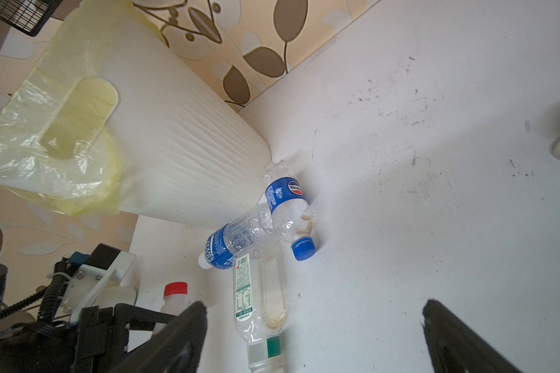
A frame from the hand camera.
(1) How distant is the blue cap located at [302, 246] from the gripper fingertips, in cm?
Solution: 20.0 centimeters
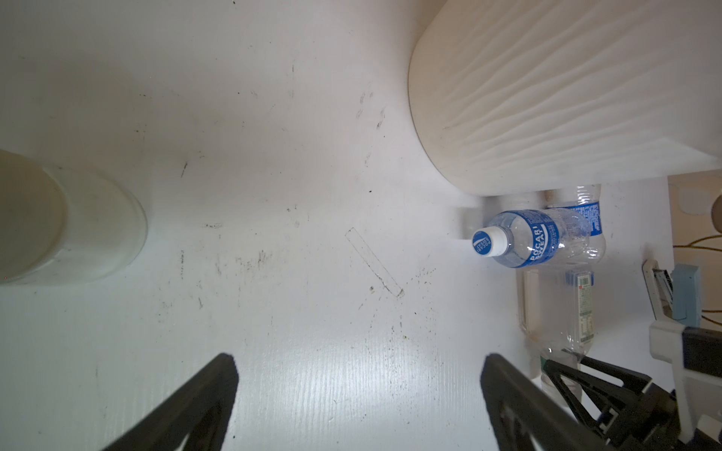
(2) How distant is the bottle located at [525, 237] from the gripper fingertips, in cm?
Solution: 25.0 centimeters
